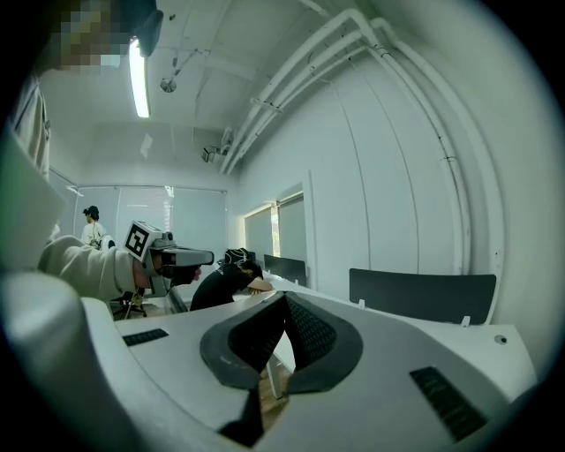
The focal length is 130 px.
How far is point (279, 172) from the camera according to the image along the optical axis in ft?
5.388

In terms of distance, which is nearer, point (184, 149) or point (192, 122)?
point (192, 122)

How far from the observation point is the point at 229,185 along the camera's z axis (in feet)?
9.534

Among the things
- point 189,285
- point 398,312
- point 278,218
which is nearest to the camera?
point 398,312

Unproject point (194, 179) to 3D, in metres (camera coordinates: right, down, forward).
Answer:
(-1.971, -1.054, 2.454)

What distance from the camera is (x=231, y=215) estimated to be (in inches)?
114.58

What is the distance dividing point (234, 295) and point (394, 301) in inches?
46.84

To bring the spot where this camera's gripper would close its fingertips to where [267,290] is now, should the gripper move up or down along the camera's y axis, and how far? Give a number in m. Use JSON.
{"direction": "down", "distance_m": 0.503}

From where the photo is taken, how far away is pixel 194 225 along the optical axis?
244.0 centimetres

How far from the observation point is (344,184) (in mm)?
937

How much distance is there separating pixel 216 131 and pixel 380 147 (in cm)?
320.9

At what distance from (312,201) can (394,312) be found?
40.58 inches

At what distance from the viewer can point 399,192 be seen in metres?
0.635

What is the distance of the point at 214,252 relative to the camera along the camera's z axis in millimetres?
2653

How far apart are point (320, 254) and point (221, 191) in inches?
104.95

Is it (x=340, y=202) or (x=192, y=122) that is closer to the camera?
(x=340, y=202)

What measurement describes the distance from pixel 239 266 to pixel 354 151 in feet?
4.648

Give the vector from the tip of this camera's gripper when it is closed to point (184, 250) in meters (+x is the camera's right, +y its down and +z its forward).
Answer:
(-0.200, -0.008, 0.127)

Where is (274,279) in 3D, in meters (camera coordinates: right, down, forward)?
(-0.126, 0.586, 1.468)

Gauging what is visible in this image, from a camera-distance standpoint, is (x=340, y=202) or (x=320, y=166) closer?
(x=340, y=202)

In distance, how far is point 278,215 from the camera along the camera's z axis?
194.8 centimetres

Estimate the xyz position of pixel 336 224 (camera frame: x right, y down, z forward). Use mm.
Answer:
(397, -29, 1001)

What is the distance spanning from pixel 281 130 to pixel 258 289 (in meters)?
1.974

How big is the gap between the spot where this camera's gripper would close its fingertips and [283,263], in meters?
1.334

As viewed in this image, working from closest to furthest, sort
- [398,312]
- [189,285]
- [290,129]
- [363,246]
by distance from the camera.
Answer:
[398,312] < [363,246] < [290,129] < [189,285]

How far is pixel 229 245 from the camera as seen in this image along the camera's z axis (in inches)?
111.73

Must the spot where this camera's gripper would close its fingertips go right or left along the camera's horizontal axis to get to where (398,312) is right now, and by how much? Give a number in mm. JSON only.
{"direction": "right", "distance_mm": 623}
